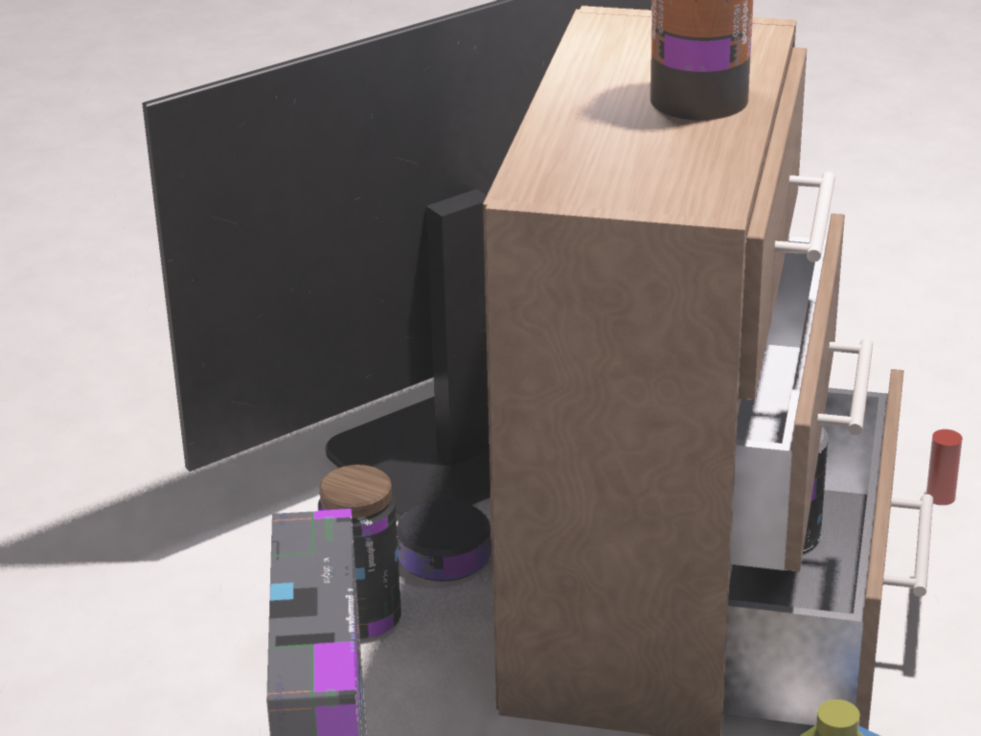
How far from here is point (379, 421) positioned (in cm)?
208.5

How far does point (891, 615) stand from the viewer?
1.824 m

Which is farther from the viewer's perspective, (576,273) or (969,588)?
(969,588)

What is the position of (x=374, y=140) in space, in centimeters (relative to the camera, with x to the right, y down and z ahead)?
(-10.1, -19.8, 182.5)

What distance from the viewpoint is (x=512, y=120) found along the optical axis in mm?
1908

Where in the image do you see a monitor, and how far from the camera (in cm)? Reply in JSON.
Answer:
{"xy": [347, 241], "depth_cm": 185.6}

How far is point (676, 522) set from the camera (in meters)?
1.585

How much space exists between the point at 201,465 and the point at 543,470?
1.343 feet

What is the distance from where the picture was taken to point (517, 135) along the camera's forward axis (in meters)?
1.579

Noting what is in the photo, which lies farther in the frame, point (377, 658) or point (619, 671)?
point (377, 658)

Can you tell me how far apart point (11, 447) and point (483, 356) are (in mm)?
485

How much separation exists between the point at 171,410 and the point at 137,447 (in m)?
0.070

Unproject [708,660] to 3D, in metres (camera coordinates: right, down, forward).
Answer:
(0.171, 0.229, 1.648)

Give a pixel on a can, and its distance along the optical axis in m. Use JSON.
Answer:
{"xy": [444, 540], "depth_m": 1.873}

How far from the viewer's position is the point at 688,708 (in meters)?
1.678

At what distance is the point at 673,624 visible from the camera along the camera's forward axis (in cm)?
163.7

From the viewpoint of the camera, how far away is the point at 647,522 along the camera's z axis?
159.1 centimetres

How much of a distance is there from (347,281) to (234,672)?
36.0 centimetres

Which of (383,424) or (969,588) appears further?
(383,424)
